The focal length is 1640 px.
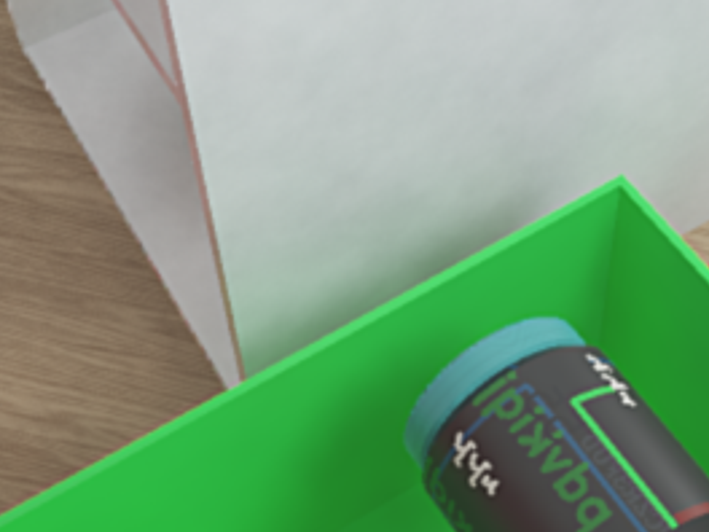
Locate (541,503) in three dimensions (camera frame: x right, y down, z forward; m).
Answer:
(0.065, 0.083, 0.583)

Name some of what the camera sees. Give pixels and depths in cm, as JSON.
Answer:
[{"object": "jar", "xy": [570, 493], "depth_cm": 58.0}]

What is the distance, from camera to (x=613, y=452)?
0.586 meters

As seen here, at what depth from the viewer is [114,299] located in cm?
88.0

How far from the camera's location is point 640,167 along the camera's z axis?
80.6 cm

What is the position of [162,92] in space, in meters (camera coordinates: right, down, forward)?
(-0.111, -0.100, 0.944)

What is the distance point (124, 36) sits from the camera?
3.181ft

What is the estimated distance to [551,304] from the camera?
0.742 m

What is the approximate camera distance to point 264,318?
0.731 meters

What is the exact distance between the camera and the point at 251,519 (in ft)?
2.407

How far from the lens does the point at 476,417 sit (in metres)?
0.604
